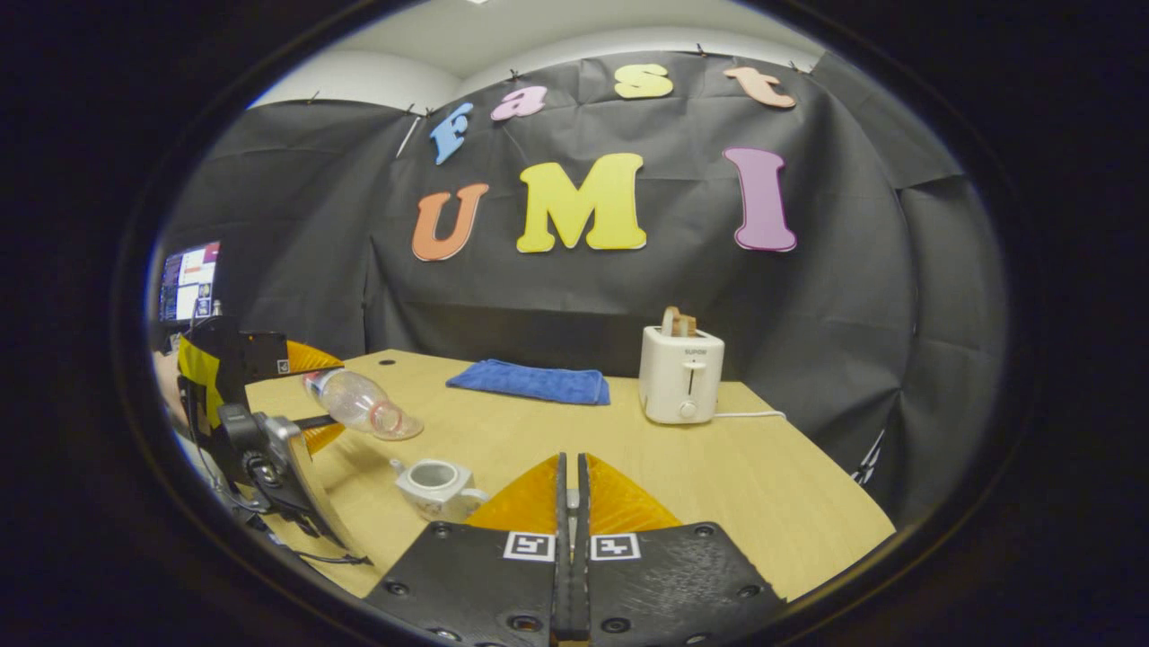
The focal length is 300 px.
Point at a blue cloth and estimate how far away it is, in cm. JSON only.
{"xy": [576, 387], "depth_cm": 64.4}
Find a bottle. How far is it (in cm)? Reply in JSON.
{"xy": [341, 392], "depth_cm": 21.1}
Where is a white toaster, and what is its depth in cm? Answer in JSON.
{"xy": [679, 369], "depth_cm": 44.8}
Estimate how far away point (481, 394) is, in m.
0.614
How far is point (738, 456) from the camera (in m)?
0.352
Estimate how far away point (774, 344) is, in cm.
59.2
